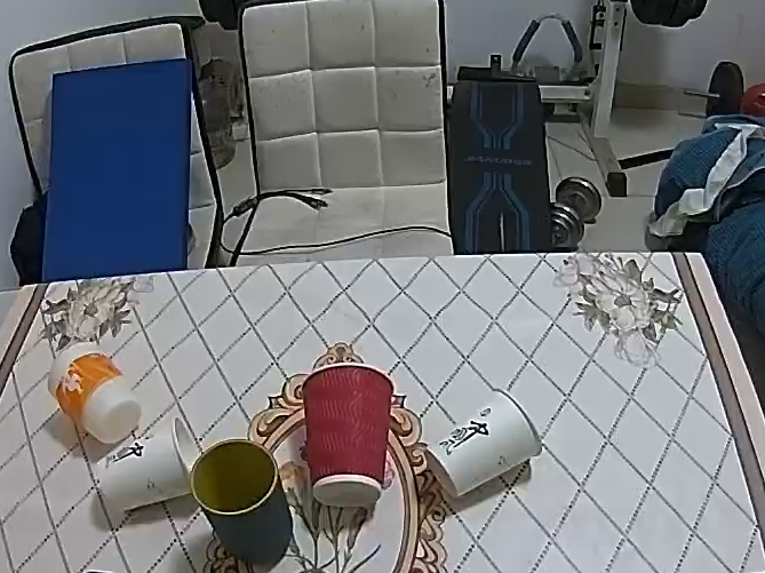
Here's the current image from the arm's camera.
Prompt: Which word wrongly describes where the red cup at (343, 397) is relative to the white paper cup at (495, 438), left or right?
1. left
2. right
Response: 2

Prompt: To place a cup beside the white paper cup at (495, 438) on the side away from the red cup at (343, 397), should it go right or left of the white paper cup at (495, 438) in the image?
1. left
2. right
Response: 2

